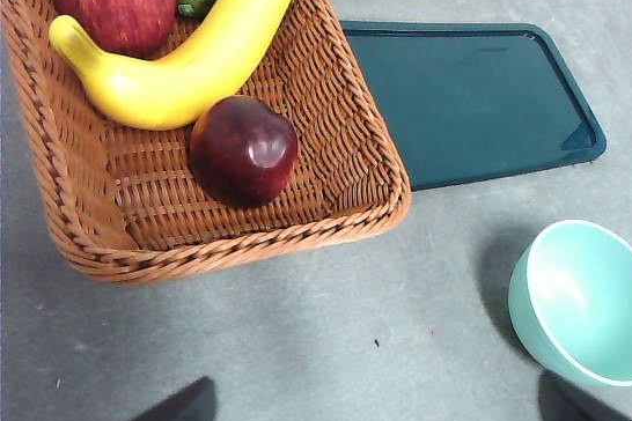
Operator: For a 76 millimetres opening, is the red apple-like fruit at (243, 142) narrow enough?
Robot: Yes
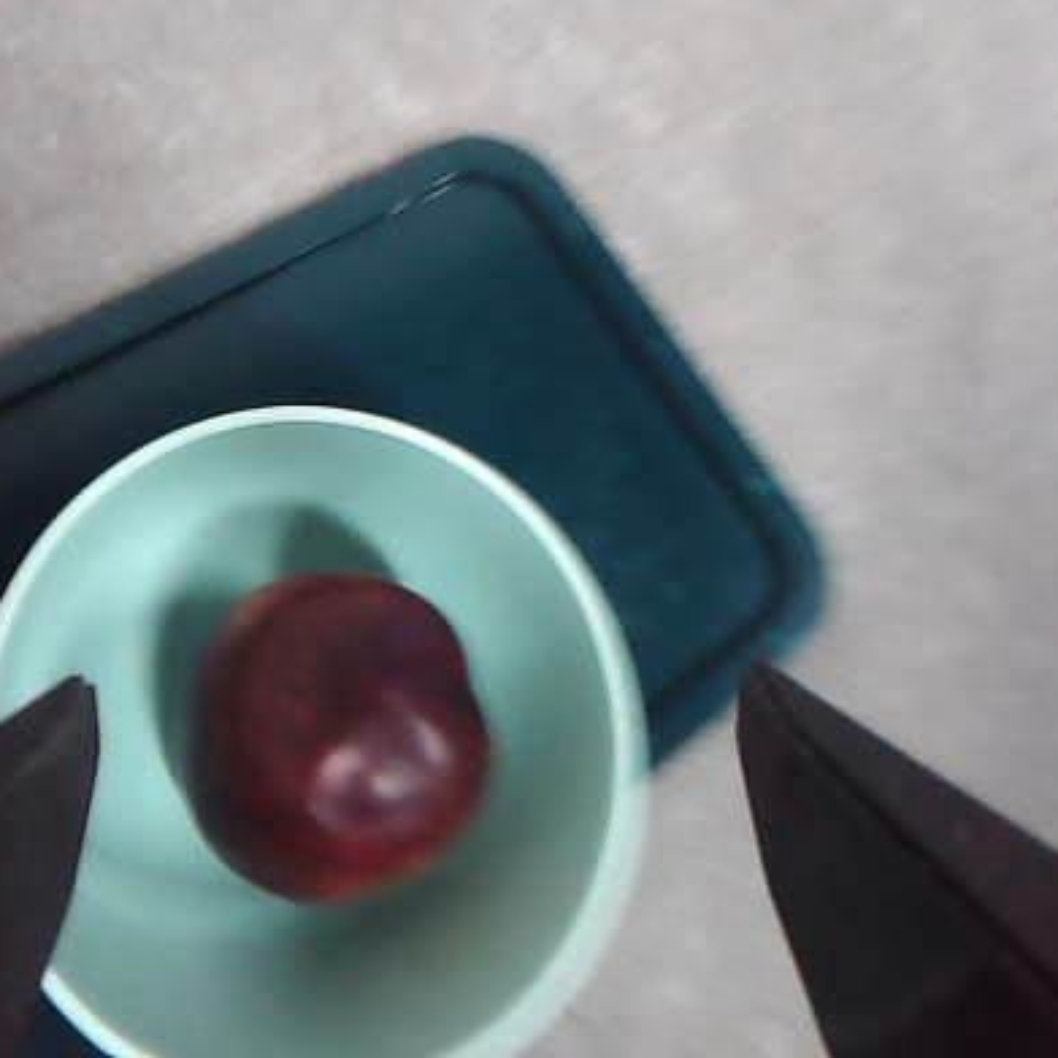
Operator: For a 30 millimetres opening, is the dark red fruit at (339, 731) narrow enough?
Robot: No
